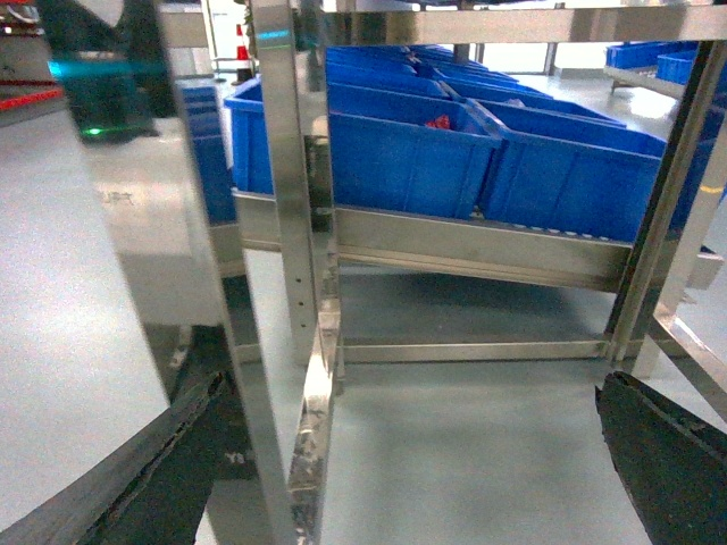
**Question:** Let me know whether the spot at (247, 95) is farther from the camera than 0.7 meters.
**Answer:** yes

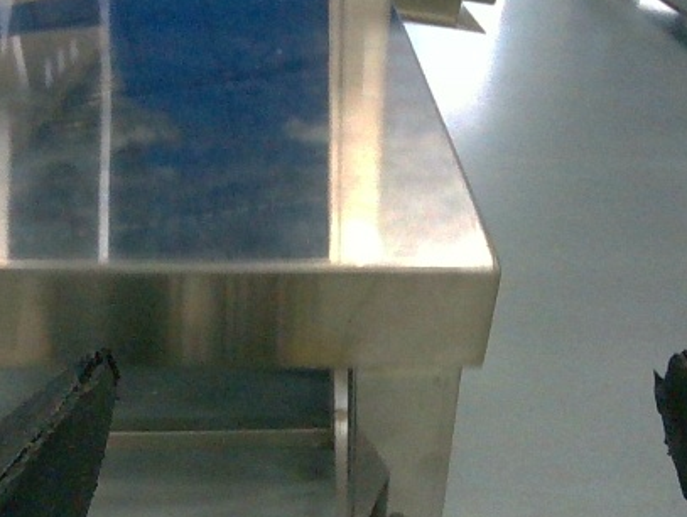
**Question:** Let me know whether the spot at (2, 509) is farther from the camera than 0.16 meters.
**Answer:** no

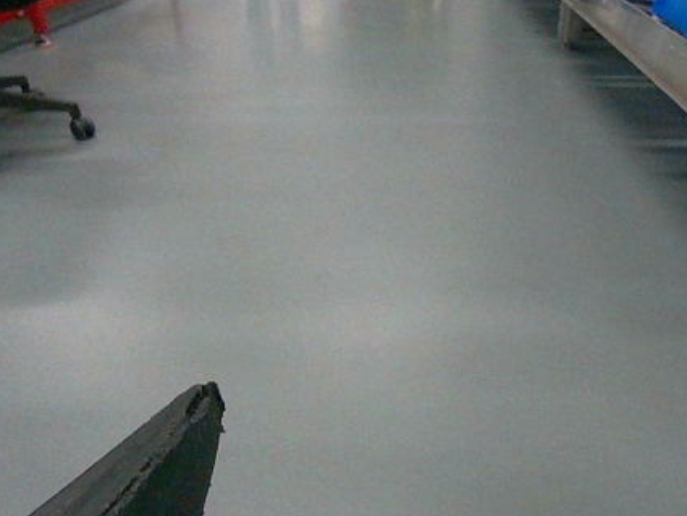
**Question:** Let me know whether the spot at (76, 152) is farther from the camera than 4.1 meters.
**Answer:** no

